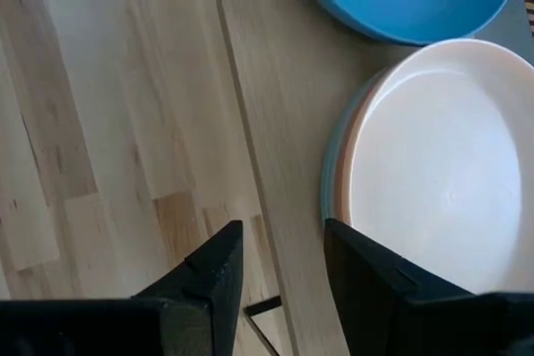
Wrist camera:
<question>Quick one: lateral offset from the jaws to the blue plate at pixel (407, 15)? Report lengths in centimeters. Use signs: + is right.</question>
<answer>+9.0</answer>
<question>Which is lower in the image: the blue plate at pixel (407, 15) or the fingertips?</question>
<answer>The fingertips.</answer>
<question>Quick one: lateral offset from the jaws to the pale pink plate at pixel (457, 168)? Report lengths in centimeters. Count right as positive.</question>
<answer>+12.4</answer>
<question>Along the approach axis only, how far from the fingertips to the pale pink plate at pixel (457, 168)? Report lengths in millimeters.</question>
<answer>106</answer>
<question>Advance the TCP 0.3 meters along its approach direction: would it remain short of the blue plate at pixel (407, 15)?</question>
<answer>No.</answer>
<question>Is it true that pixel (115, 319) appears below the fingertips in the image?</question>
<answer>Yes.</answer>
